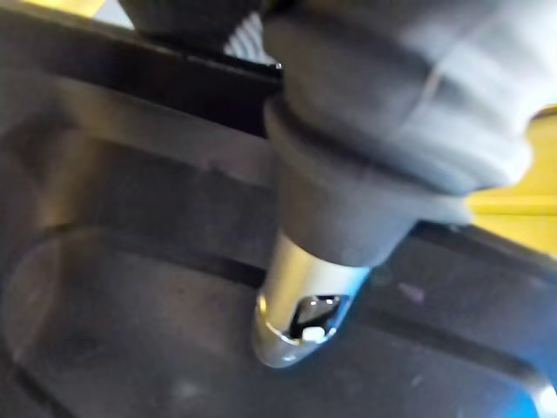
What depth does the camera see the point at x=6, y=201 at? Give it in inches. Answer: Seen from the camera, the point at x=6, y=201 lies at a depth of 6.2 in.
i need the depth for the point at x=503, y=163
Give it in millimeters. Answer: The depth of the point at x=503, y=163 is 62 mm.
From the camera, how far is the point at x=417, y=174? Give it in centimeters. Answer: Seen from the camera, the point at x=417, y=174 lies at a depth of 6.6 cm.
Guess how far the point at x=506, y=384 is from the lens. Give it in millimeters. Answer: From the viewpoint of this photo, the point at x=506, y=384 is 128 mm away.
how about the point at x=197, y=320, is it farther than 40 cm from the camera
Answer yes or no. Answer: no
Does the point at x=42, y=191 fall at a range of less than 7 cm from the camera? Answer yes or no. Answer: no
